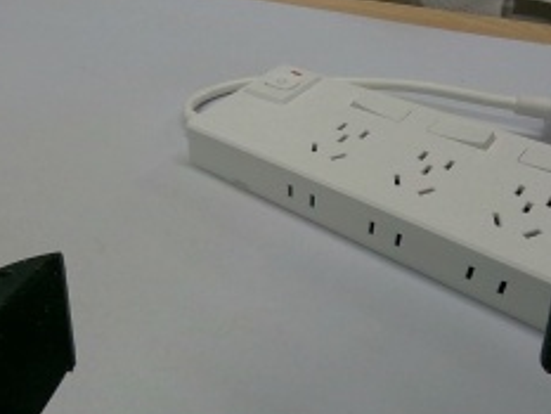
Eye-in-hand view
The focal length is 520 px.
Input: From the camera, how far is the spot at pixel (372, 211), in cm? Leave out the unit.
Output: 22
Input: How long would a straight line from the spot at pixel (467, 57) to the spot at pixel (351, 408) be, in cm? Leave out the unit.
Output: 29
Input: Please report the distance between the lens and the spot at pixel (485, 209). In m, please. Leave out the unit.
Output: 0.21
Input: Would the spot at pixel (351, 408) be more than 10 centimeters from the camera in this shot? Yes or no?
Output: Yes.
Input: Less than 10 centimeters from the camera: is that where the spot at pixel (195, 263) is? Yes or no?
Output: No.
